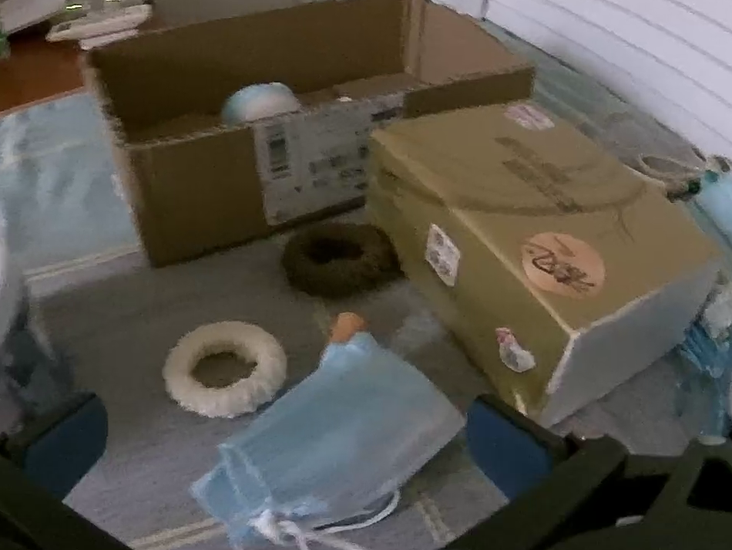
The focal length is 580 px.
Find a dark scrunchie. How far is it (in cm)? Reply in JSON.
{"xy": [340, 259], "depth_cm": 26.1}
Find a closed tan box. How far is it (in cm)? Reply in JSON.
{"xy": [541, 248], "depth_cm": 17.7}
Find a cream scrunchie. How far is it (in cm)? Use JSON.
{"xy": [226, 367], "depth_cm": 22.3}
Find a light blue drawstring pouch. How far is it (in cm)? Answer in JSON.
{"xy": [340, 440], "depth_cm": 16.6}
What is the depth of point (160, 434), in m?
0.203
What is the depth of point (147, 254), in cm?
25.9
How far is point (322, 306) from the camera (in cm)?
24.4
